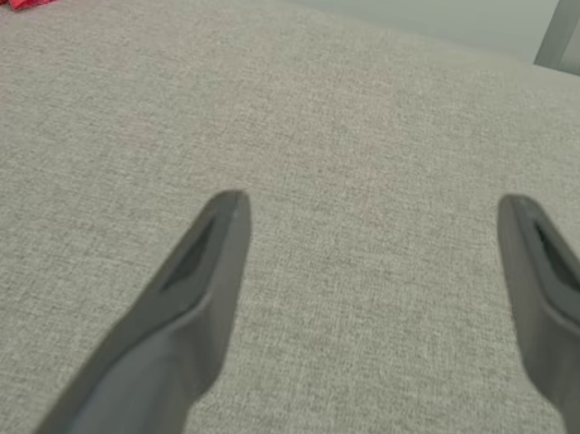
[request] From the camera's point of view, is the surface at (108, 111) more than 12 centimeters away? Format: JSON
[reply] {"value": true}
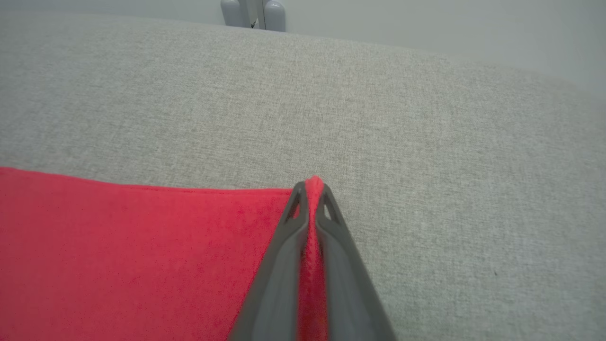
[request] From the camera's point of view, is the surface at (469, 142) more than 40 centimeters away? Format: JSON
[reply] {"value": false}
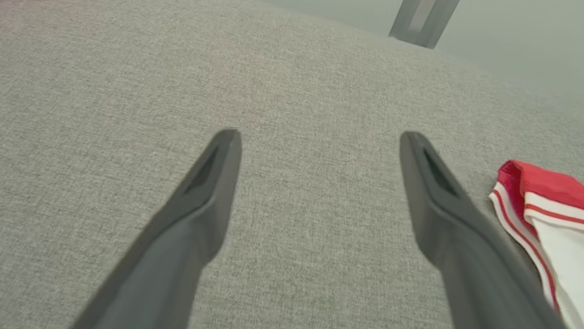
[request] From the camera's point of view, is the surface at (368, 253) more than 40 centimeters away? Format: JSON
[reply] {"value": false}
